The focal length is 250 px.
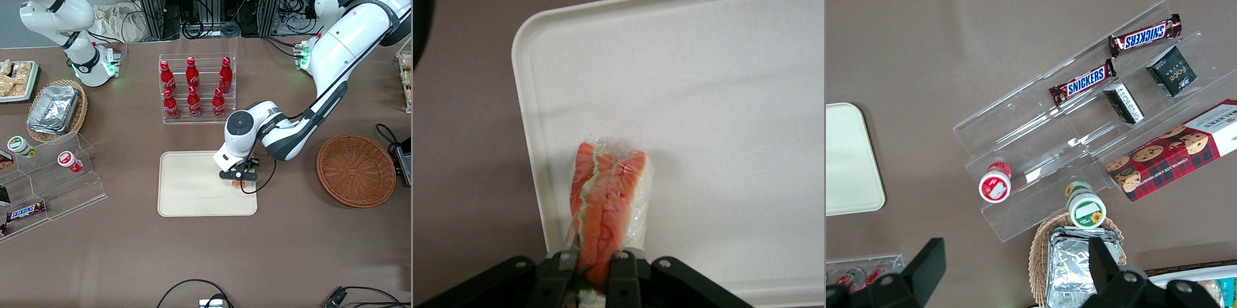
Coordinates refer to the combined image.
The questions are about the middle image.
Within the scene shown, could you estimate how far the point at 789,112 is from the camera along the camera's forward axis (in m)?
0.20

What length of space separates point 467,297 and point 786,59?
0.25 meters

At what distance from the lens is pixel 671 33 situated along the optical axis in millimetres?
198

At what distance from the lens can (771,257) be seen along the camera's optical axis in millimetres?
217

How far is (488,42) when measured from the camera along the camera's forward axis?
0.697 ft

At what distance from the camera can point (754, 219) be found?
21.3cm

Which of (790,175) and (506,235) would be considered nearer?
(790,175)

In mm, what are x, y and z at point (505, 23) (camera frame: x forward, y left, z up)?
(209, 97, 113)

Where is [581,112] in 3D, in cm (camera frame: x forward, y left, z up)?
(21.1, 3.3, 3.9)

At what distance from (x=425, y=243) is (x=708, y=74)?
30.8 cm

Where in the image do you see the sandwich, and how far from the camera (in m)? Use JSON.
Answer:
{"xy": [606, 208], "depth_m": 0.140}

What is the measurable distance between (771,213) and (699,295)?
0.517 feet

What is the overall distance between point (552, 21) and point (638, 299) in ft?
0.68

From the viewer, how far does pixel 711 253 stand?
0.724 feet

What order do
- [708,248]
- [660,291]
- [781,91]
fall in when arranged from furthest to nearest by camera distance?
[708,248]
[781,91]
[660,291]

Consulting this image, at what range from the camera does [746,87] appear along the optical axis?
0.20 metres

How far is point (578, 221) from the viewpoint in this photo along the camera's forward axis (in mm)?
140

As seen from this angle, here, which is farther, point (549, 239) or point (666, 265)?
point (549, 239)
